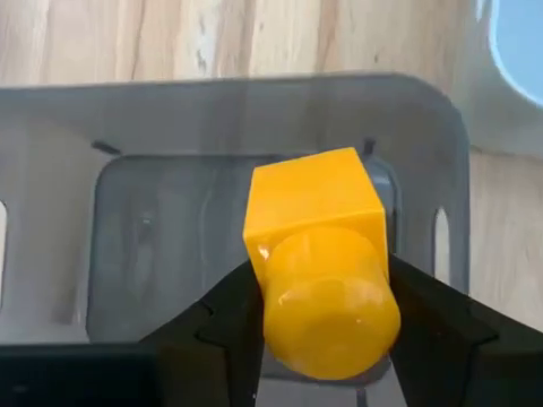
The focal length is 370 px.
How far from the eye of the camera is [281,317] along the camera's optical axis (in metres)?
0.07

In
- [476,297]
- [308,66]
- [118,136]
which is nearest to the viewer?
[476,297]

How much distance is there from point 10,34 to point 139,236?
166 mm

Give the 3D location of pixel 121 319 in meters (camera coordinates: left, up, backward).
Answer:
(0.086, -0.066, -0.211)

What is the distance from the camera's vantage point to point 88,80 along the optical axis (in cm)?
23.2

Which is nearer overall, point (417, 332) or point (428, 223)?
point (417, 332)

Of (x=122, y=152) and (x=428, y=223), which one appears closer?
(x=428, y=223)

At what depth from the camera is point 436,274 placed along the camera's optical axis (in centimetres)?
18.2

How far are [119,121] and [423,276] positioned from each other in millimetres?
200

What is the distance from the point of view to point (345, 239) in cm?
7.8

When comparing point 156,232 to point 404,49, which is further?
point 156,232

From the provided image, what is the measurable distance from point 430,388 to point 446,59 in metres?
0.17

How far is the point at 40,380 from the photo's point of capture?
36mm

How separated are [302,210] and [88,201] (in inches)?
7.14

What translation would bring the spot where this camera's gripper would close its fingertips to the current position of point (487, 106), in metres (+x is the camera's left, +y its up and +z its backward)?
(-0.070, 0.057, -0.031)

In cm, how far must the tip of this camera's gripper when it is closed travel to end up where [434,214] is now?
10.2

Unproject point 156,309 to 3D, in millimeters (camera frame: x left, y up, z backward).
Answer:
(64, -60, -207)

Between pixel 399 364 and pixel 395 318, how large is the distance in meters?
0.02

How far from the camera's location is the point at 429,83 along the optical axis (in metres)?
0.19

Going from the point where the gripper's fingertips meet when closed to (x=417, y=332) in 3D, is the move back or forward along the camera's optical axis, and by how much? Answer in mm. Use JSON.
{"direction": "back", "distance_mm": 34}

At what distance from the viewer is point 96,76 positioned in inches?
9.08

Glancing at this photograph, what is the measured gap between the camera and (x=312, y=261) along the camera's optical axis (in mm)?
73

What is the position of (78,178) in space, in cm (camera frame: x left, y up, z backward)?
(11.8, 1.5, -22.7)

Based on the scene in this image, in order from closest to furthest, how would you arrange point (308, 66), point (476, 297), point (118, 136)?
point (476, 297) < point (308, 66) < point (118, 136)

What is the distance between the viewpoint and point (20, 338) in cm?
21.8

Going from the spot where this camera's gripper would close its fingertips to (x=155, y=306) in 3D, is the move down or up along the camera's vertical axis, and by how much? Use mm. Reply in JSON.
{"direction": "down", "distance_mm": 39}

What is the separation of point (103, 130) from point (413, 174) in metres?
0.18
